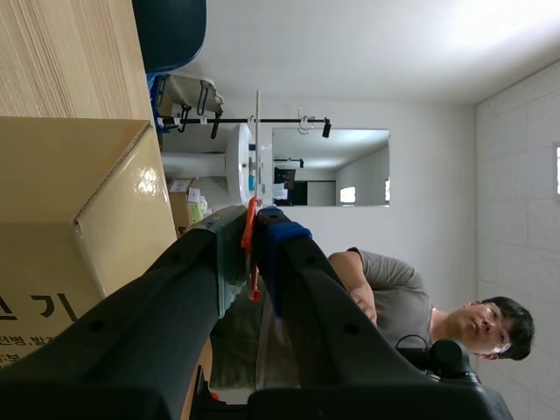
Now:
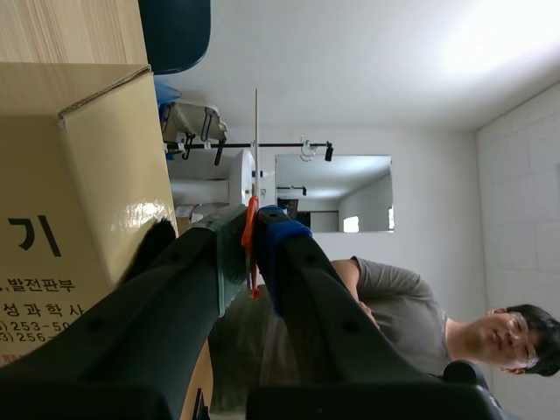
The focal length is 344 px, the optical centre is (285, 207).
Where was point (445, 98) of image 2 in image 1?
[446, 72]
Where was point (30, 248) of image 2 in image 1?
[50, 316]
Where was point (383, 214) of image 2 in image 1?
[380, 186]
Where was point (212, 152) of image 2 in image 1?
[208, 126]
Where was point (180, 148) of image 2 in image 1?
[176, 123]
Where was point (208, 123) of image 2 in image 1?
[204, 97]
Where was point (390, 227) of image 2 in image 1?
[386, 199]
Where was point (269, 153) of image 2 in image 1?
[266, 127]
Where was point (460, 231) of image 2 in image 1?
[455, 206]
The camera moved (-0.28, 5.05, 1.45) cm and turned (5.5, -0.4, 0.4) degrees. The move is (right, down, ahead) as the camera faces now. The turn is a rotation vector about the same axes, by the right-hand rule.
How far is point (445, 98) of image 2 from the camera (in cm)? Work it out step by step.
In image 1: (446, 72)
Lens distortion: small
Corrected for the turn = (446, 72) rotated by (-5.5, 0.4, -0.4) degrees = (443, 107)
Parallax in y = 107 - 98 = 9 px, too small to triangulate
Estimated depth ≈ 209.4 cm
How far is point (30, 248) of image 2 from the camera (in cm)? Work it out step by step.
In image 1: (50, 316)
Lens distortion: small
Corrected for the turn = (50, 316) rotated by (-5.5, 0.4, -0.4) degrees = (46, 355)
Parallax in y = 355 - 248 = 107 px
Pixels from centre = 355 - 207 = 148 px
Depth = (focal length * move down - pixels from centre * move ahead) / parallax = (344 * 5.05 - 148 * 1.45) / 107 = (1737.2 - 214.6) / 107 = 1522.6 / 107 = 14.2 cm
